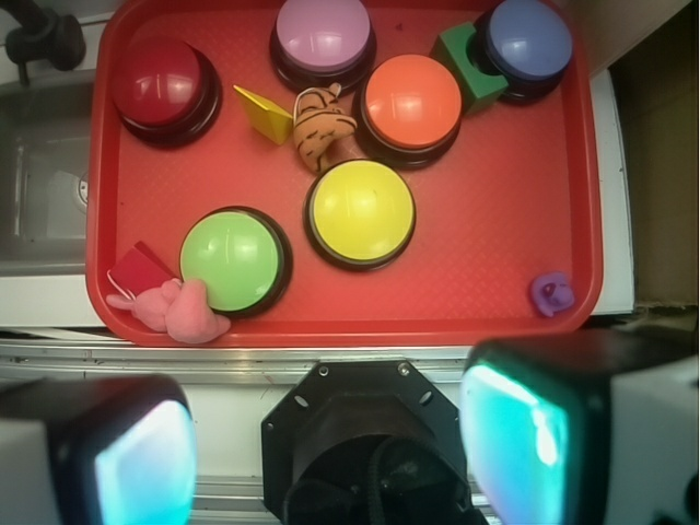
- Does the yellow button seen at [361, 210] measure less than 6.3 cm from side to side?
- No.
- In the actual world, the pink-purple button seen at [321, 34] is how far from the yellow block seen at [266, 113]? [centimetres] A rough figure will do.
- Estimated: 8 cm.
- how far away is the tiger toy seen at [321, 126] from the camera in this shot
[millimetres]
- Around 245 mm.
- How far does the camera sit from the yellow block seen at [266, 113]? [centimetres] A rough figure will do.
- Roughly 24 cm from the viewpoint.
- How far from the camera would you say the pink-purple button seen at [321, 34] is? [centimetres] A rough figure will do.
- Depth: 26 cm.
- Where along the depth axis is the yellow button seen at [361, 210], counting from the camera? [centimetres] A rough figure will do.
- The yellow button seen at [361, 210] sits about 25 cm away.
